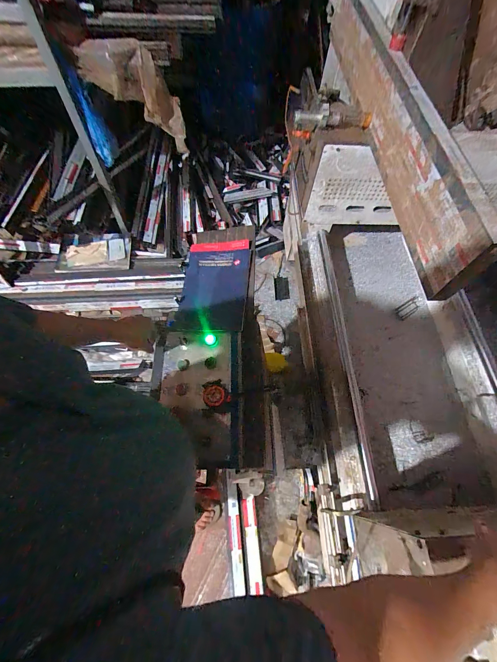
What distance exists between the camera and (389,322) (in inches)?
53.32

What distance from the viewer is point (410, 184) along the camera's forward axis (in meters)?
0.791

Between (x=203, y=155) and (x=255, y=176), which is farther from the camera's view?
(x=203, y=155)

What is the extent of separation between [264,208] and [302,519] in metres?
1.934

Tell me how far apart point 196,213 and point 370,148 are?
50.80 inches

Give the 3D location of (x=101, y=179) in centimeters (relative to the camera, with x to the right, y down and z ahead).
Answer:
(-85.4, -88.6, 168.6)

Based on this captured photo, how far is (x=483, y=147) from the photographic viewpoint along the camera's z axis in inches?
42.72

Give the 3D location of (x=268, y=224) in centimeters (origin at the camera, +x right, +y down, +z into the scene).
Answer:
(14.4, -78.1, 212.3)

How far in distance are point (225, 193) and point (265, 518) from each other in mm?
2118

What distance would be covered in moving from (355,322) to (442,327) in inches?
13.90

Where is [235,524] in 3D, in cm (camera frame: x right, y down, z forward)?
(-5.5, 82.7, 123.4)

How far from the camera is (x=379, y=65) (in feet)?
3.068

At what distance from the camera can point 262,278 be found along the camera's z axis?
6.613ft

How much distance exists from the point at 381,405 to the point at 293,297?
2.956 ft

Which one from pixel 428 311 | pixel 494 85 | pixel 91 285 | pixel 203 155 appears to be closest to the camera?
pixel 494 85

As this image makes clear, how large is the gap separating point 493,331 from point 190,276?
7.135 feet

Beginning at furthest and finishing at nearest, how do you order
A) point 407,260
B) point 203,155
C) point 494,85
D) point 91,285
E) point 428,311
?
point 203,155 > point 91,285 > point 407,260 > point 428,311 > point 494,85

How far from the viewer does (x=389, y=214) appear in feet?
4.190

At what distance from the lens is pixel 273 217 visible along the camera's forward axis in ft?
6.880

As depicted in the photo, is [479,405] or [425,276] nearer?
[425,276]

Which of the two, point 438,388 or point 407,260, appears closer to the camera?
point 438,388

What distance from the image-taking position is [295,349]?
5.623ft

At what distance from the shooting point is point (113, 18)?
134.8 centimetres
